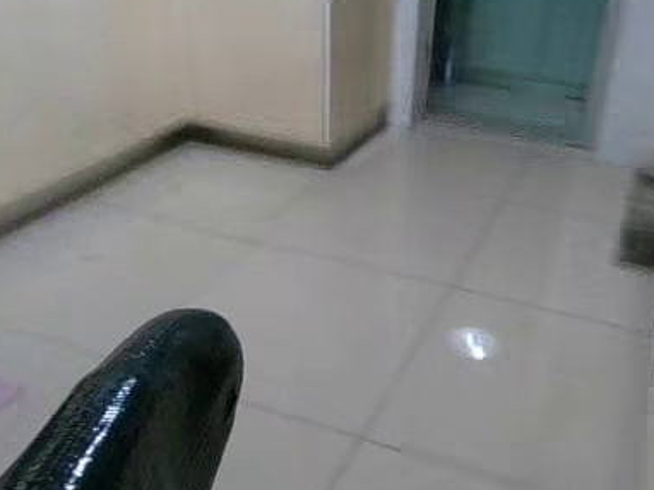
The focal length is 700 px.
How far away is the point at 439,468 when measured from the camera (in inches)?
40.54

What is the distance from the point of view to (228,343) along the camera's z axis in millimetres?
100

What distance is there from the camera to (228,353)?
0.329 feet

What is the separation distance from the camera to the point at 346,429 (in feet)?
3.644

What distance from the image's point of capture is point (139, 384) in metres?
0.078

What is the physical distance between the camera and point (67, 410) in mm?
71

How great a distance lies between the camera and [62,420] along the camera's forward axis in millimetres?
69

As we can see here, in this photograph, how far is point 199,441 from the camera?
0.087 metres
